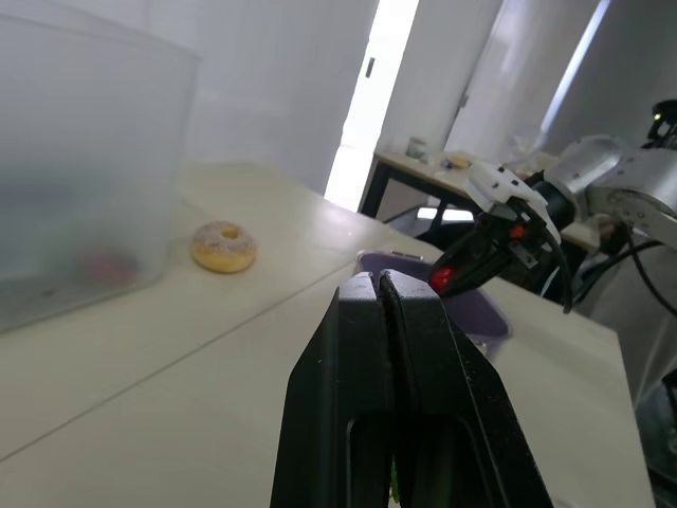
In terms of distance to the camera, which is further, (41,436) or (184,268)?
(184,268)

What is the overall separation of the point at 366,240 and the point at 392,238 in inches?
2.66

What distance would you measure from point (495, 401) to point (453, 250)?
13.06 inches

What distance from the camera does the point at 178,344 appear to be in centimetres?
35.9

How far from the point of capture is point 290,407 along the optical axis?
63 mm

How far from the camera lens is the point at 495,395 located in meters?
0.061

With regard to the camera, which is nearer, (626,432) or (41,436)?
(41,436)

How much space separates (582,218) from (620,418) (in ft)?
0.806

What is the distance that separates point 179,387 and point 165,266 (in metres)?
0.178

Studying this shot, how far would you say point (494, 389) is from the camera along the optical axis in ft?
0.203

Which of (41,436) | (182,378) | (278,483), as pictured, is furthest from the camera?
(182,378)

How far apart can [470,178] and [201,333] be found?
0.276 m

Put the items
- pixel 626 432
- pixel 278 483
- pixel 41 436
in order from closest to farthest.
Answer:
pixel 278 483 < pixel 41 436 < pixel 626 432

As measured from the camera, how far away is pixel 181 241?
51.0 centimetres

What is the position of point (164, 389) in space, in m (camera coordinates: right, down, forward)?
(-0.131, 0.101, 0.312)

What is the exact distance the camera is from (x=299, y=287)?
1.643 feet

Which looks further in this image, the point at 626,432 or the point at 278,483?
the point at 626,432

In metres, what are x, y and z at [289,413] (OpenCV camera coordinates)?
(-0.007, 0.024, 0.063)

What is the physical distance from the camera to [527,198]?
33.0 centimetres

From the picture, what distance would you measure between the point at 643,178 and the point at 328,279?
0.345 m

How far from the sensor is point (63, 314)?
35.1 cm

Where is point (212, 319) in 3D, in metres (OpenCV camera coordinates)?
(-0.122, 0.061, 0.402)

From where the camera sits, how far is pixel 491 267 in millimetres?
363
